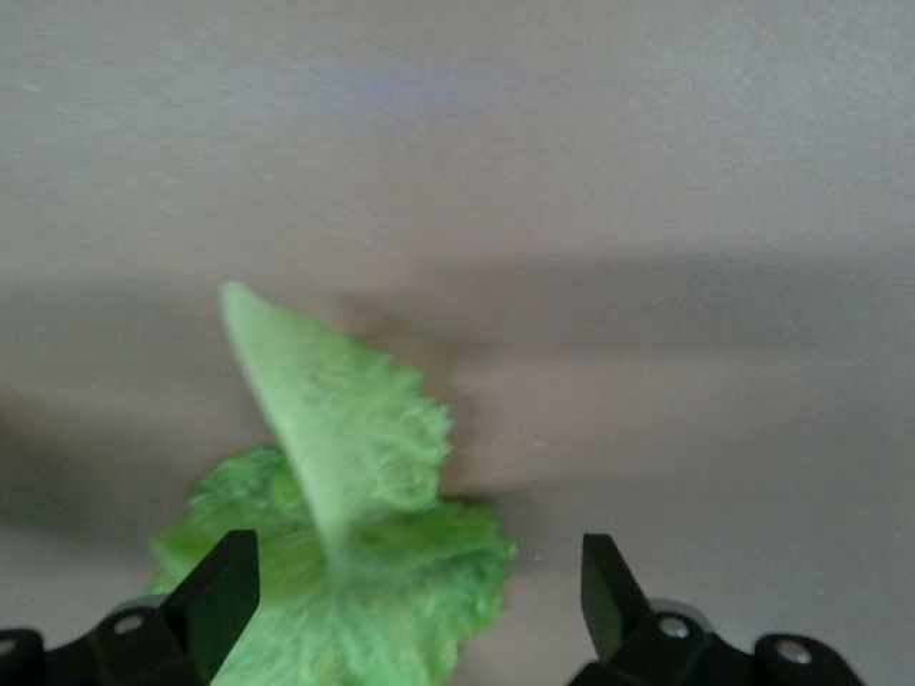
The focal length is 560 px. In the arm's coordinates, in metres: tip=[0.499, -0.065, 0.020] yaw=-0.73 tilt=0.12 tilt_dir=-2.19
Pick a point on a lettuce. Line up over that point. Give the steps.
Lettuce: pixel (382, 572)
Where the gripper would land: (424, 546)
Offset right in the image ≈ -0.013 m
Offset up in the image ≈ -0.006 m
Image right, in the arm's axes = (cos(yaw), sin(yaw)) = (cos(-0.73), sin(-0.73)) = (0.745, -0.667)
Image up, in the arm's axes = (-sin(yaw), cos(yaw)) = (0.667, 0.745)
Move = offset right × image right + offset up × image up = -0.013 × (0.745, -0.667) + (-0.006) × (0.667, 0.745) = (-0.014, 0.004) m
Goal = tip + move = (0.499, -0.065) + (-0.014, 0.004) = (0.485, -0.061) m
Length of the move = √((-0.014)² + 0.004²) = 0.015 m
Lined up before the move (within 0.02 m)? 0.015 < 0.02, so yes
